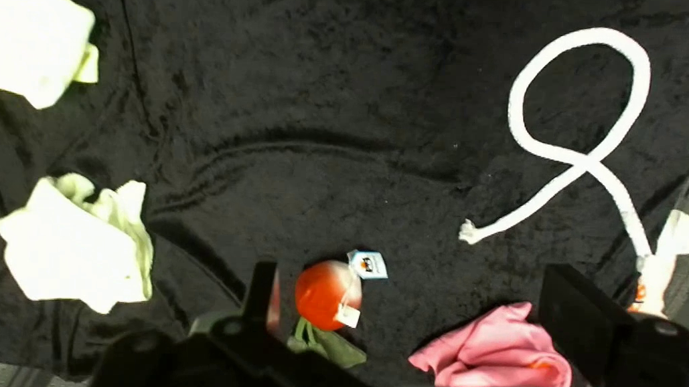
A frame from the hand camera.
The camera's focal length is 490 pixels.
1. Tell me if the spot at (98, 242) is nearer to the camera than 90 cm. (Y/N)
Y
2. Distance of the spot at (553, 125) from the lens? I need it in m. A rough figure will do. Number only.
0.54
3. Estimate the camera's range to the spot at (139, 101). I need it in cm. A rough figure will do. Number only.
53
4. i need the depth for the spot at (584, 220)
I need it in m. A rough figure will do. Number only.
0.58
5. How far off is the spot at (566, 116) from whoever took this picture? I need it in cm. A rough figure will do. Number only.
54
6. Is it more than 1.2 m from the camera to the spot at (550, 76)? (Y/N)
N
